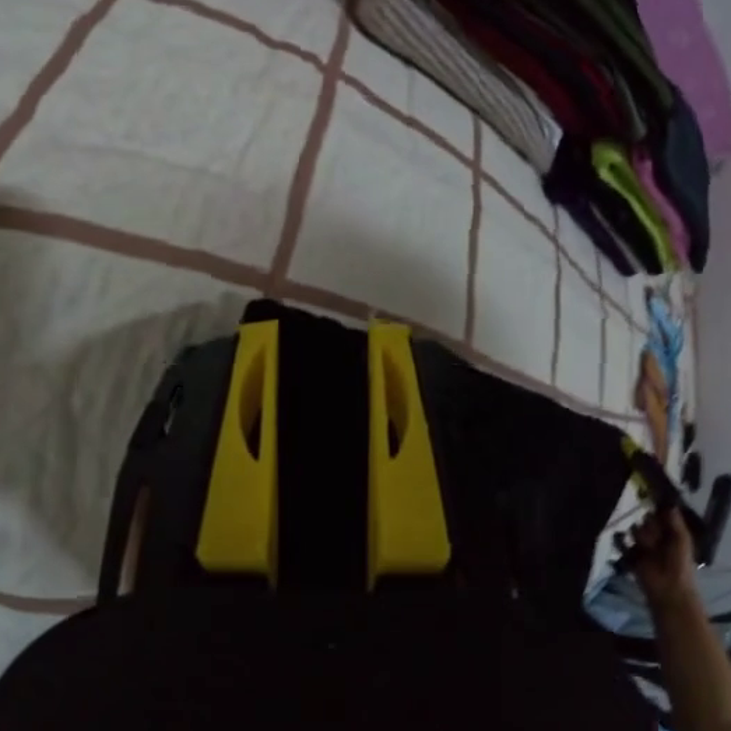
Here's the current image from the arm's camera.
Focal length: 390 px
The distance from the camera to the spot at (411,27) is 12.8 inches.
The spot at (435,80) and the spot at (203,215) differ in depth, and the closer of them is the spot at (203,215).
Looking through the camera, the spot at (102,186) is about 7.5 inches away.
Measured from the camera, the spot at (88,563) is 7.0 inches away.
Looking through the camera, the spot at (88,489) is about 7.2 inches away.
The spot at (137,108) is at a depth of 7.9 inches.
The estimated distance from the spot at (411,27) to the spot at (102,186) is 14.2 inches.
